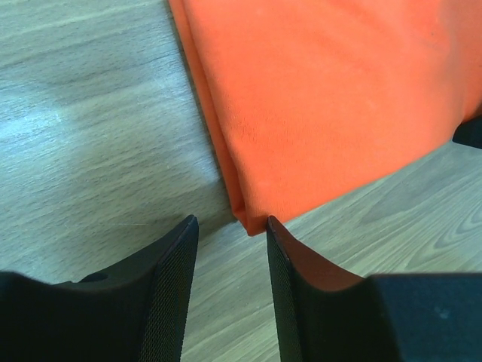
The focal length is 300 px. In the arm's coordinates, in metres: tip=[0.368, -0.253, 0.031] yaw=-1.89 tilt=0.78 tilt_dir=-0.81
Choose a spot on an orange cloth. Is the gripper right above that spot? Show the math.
Orange cloth: at (325, 94)
Where the gripper would land: (220, 214)
Gap right in the picture ≈ 0.060 m
Gap up in the picture ≈ 0.064 m
Picture right, in the arm's axes = (cos(yaw), sin(yaw)) = (cos(-1.89), sin(-1.89)) = (-0.314, -0.949)
Picture up, in the arm's axes = (-sin(yaw), cos(yaw)) = (0.949, -0.314)
Move = gap right × picture right + gap up × picture up = 0.060 × (-0.314, -0.949) + 0.064 × (0.949, -0.314) = (0.042, -0.077) m
New position = tip + move = (0.368, -0.253) + (0.042, -0.077) = (0.410, -0.330) m
Distance to move = √(0.042² + (-0.077)²) = 0.088 m
Lined up (within 0.02 m)? 0.088 ≥ 0.02, so no
